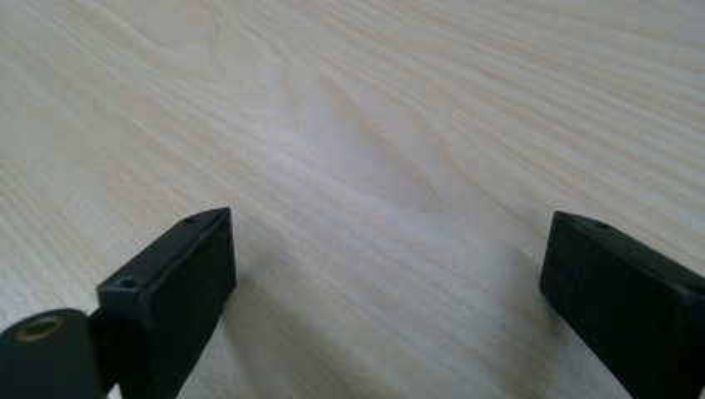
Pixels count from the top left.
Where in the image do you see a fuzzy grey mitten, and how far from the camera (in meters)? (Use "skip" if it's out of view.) skip
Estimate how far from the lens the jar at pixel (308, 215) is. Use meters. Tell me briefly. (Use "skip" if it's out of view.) skip
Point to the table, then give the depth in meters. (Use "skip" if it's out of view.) (350, 125), 0.13 meters
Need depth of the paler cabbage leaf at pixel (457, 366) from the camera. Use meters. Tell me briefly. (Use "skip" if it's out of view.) skip
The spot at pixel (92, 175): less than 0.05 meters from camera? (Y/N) N
